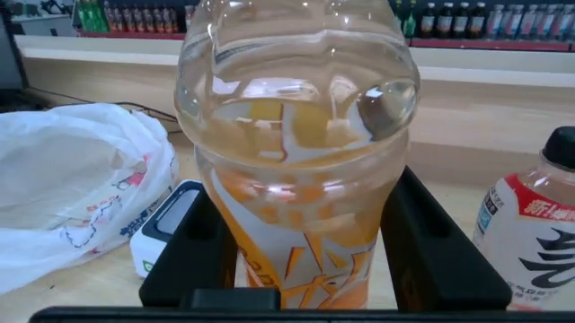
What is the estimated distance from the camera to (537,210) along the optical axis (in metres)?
0.181

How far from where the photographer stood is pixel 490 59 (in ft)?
1.548

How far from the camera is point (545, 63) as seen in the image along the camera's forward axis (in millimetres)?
443

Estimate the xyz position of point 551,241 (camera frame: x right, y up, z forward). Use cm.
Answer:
(16.4, -4.9, 17.8)

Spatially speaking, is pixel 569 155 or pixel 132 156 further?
pixel 132 156

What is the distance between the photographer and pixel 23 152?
47.1 cm

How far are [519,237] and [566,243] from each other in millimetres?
22

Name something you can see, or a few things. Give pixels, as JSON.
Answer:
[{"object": "bottle", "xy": [296, 135]}]

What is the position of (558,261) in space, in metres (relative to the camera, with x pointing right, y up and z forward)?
(0.172, -0.062, 0.182)

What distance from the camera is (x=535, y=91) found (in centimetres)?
48.0

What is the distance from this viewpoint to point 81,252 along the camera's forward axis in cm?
34.2

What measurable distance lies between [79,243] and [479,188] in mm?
569

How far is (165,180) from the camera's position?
44.3 centimetres

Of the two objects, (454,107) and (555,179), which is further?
(454,107)

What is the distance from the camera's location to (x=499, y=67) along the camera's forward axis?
43.0cm

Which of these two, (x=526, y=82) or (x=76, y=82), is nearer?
(x=526, y=82)

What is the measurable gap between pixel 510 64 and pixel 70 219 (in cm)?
70.3

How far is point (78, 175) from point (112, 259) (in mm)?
247
